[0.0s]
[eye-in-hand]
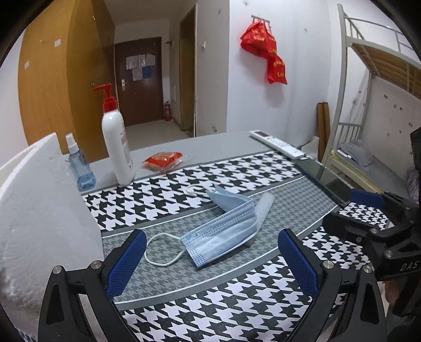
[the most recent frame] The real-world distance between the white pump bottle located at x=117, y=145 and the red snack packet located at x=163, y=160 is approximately 10.6 cm.
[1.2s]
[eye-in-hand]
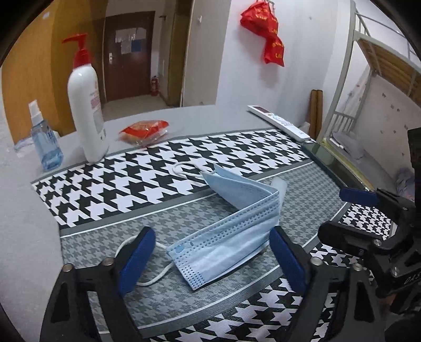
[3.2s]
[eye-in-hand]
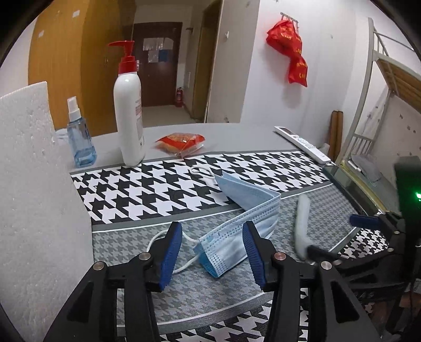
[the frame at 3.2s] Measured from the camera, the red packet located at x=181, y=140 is 27.3 cm away.
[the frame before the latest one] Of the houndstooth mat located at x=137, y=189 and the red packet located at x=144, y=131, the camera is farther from the red packet.
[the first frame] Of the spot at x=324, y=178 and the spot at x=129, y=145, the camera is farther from the spot at x=129, y=145.
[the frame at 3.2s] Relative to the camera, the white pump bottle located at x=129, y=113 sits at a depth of 18.6 cm.
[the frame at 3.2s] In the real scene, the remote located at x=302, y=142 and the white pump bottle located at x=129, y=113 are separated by 39.0 cm, point to point.
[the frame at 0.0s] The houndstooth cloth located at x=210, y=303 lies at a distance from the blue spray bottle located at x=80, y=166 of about 34.0 cm.
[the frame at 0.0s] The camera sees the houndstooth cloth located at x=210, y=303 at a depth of 13.6 cm.
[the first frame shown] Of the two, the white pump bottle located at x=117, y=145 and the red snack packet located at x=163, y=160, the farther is the red snack packet.
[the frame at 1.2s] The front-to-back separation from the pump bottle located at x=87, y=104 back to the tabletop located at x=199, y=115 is 20.5 cm.
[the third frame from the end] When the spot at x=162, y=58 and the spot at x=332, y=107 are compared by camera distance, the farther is the spot at x=162, y=58.
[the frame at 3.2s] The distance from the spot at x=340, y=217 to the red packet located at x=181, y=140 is 30.5 cm.
